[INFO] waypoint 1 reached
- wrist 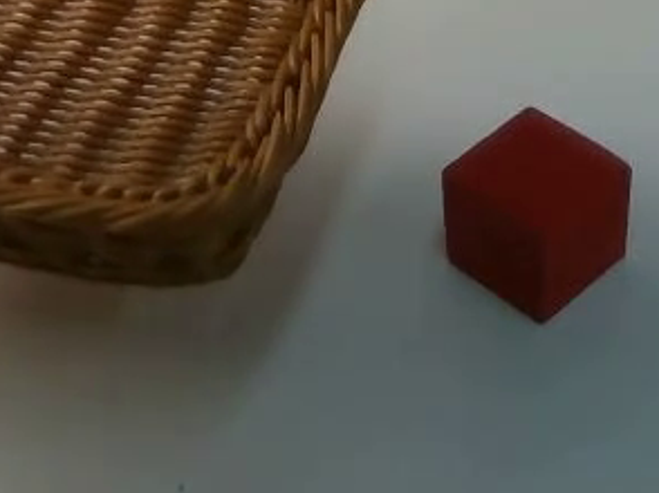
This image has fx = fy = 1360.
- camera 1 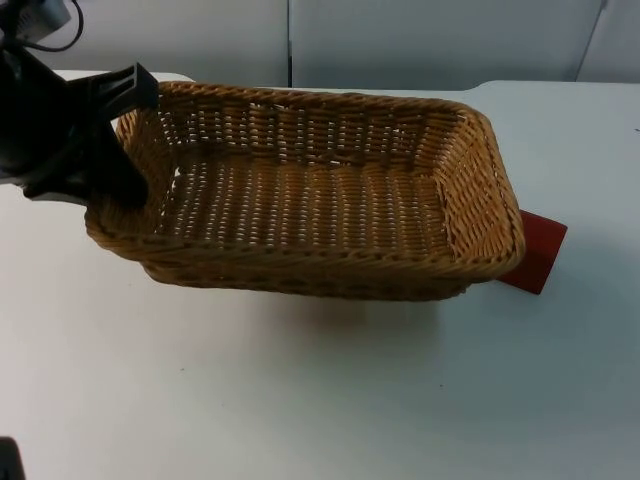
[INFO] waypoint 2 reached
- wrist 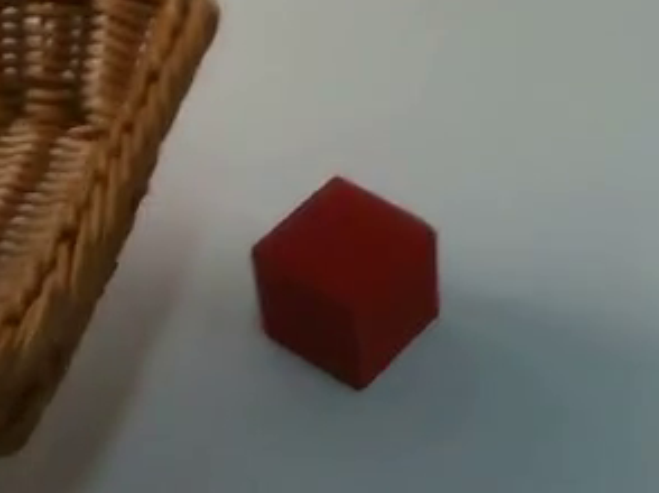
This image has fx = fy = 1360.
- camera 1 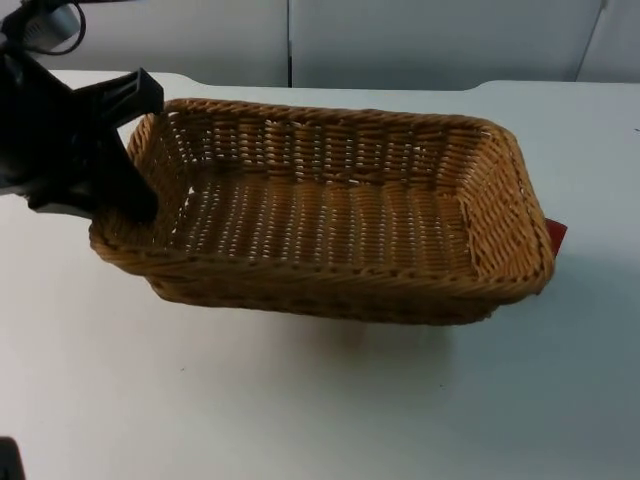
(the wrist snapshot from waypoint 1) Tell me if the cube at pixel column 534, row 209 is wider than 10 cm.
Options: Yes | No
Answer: No
